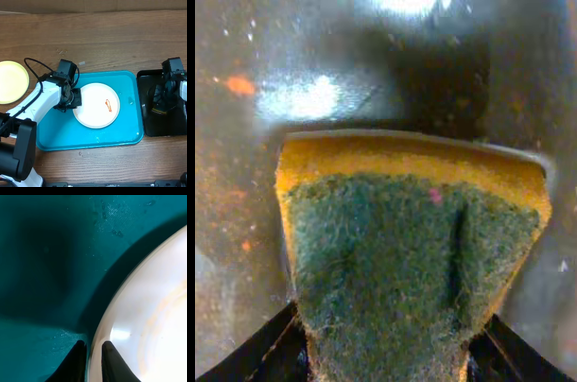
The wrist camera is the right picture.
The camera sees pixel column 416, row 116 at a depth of 8 cm.
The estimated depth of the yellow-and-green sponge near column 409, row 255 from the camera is 7 cm.
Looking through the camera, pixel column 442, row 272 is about 7 cm away.
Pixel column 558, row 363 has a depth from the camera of 10 cm.
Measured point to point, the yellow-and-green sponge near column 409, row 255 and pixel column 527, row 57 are 5 cm apart.
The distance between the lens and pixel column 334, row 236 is 7 cm.
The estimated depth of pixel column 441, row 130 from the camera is 8 cm.
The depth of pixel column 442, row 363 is 8 cm.
